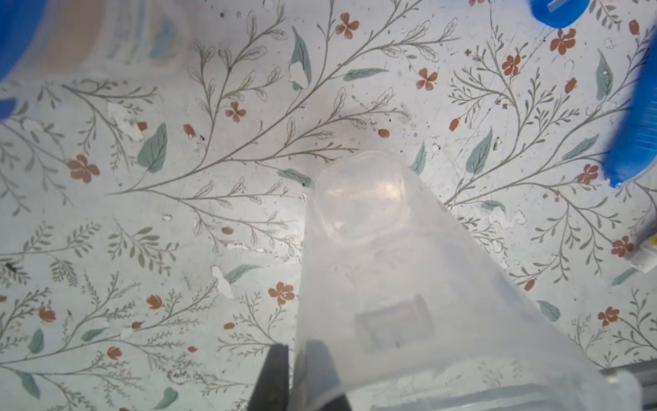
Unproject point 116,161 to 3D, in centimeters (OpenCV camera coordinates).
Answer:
(-14.5, -2.8, 19.8)

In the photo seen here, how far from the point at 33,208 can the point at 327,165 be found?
208mm

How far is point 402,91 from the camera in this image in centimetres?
20.4

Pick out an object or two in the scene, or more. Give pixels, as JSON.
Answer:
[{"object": "empty cup", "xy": [387, 292]}]

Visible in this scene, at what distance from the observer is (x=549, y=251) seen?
10.24 inches

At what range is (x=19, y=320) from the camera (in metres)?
0.23

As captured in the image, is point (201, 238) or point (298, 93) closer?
point (298, 93)

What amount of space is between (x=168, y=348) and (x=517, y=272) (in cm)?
28.7

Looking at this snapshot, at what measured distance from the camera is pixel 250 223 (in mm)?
223

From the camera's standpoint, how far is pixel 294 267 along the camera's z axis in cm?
23.9

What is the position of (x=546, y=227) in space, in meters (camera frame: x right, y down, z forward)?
(0.166, 0.014, 0.252)

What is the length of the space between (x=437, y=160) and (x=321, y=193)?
0.09 m

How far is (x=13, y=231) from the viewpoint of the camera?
0.20 meters

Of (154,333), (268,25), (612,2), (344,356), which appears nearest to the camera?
(344,356)

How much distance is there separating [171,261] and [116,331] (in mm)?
77

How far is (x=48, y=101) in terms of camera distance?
181 mm

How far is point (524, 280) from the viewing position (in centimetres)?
26.7

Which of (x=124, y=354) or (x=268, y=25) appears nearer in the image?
(x=268, y=25)
